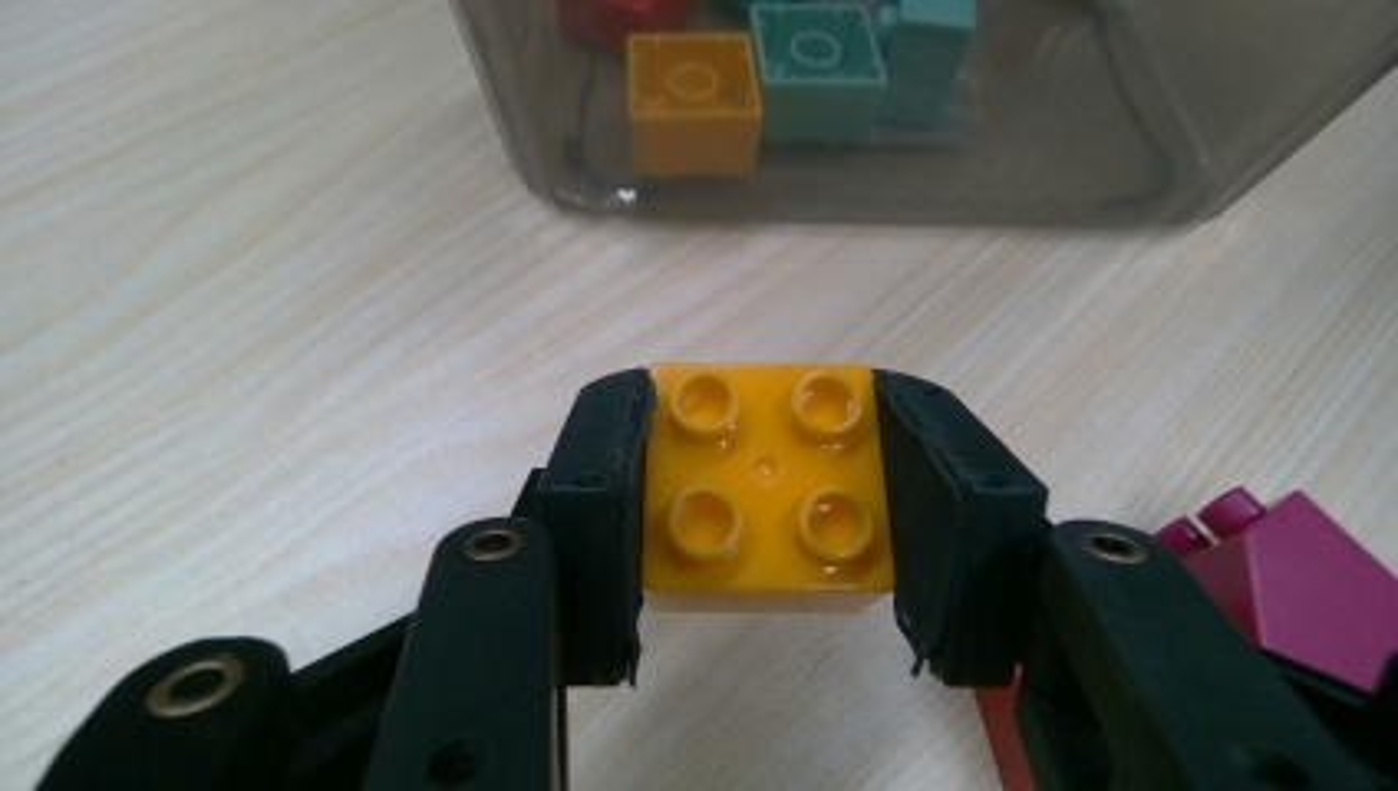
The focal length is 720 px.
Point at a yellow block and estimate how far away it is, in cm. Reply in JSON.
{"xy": [763, 528], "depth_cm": 9.5}
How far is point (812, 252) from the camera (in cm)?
18.9
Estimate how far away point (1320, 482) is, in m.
0.16
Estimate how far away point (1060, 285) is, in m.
0.19
